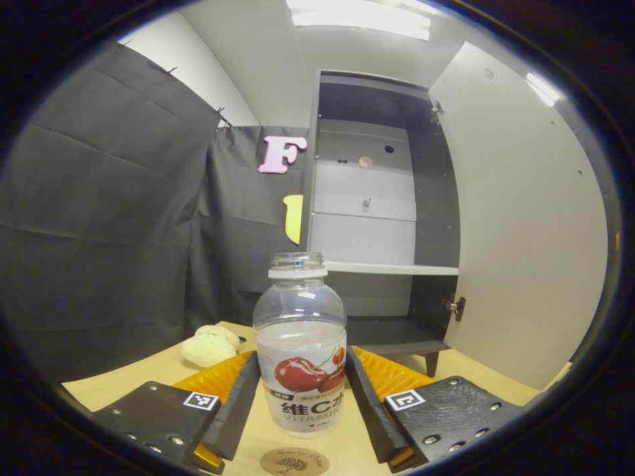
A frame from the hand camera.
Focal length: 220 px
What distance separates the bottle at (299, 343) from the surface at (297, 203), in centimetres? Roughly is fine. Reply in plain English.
Measured point to point, the bottle at (299, 343) and the surface at (297, 203) are 113 centimetres apart.
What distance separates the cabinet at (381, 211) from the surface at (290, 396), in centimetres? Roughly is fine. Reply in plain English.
Measured point to point, the cabinet at (381, 211) and the surface at (290, 396) are 70 centimetres apart.
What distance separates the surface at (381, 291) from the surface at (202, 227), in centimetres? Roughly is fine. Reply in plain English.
Measured point to point, the surface at (381, 291) and the surface at (202, 227) are 96 centimetres apart.
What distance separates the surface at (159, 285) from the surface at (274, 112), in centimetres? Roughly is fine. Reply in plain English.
Measured point to point, the surface at (159, 285) and the surface at (274, 112) are 302 centimetres apart.
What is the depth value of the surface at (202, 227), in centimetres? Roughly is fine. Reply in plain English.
The surface at (202, 227) appears at a camera distance of 103 centimetres.
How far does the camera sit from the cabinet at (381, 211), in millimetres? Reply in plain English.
The range from the camera to the cabinet at (381, 211) is 714 millimetres.
